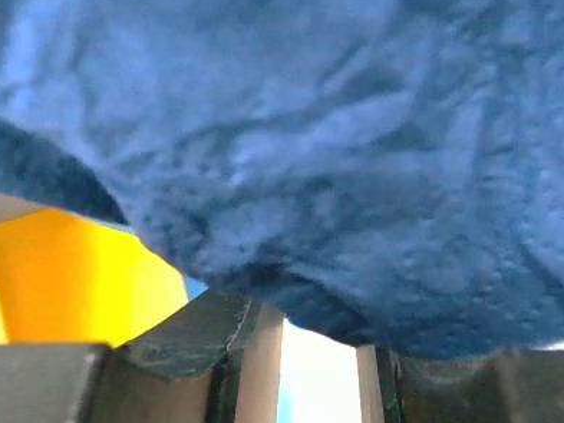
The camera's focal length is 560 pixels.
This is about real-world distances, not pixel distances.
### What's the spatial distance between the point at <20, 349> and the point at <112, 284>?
0.299 m.

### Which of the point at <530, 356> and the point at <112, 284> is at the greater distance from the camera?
The point at <112, 284>.

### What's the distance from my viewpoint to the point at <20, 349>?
0.036 m.

